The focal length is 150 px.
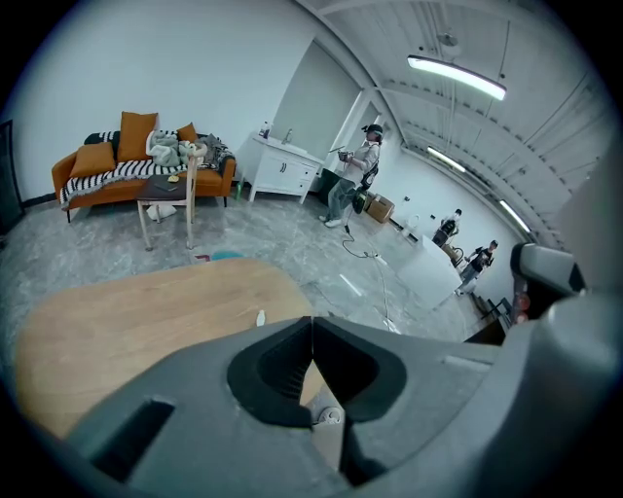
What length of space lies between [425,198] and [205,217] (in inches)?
236.13

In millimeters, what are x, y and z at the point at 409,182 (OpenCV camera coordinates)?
(3546, -2199, 4491)

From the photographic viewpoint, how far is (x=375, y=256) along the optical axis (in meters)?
2.13

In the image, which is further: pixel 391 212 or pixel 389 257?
pixel 391 212

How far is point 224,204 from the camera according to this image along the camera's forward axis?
148.8cm

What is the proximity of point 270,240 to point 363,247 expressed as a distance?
4.807ft

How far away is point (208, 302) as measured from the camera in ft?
1.14

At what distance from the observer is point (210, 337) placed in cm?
28.4

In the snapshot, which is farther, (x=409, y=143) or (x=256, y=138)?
(x=409, y=143)

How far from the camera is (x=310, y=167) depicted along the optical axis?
81.83 inches

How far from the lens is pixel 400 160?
449.5cm

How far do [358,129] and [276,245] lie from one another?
3397 mm

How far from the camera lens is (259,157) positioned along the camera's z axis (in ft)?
5.11

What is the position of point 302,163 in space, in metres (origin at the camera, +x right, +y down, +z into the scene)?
(-0.120, -1.133, 1.942)

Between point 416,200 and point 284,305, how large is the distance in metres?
5.83

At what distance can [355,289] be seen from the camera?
1.37m

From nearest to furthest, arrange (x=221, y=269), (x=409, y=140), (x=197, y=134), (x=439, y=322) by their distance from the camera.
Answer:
1. (x=221, y=269)
2. (x=197, y=134)
3. (x=439, y=322)
4. (x=409, y=140)

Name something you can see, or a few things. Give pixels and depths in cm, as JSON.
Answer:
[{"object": "scrap", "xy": [260, 318], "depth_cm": 37.3}]
